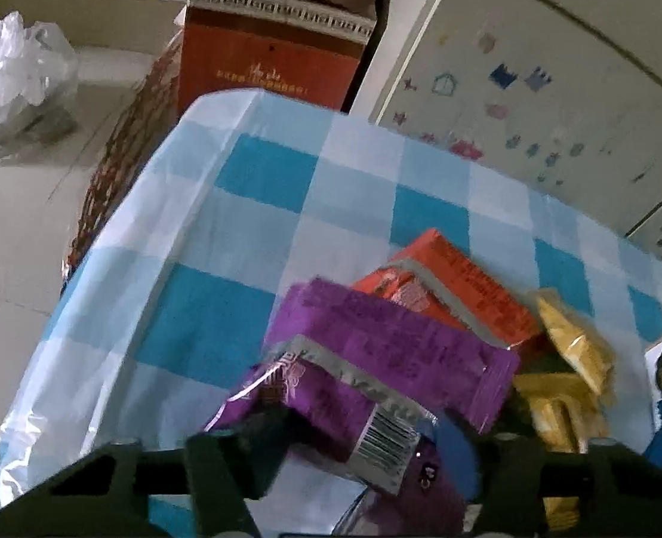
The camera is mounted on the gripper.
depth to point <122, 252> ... 212 millimeters.
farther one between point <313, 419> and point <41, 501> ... Point <313, 419>.
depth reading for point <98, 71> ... 702 millimeters.
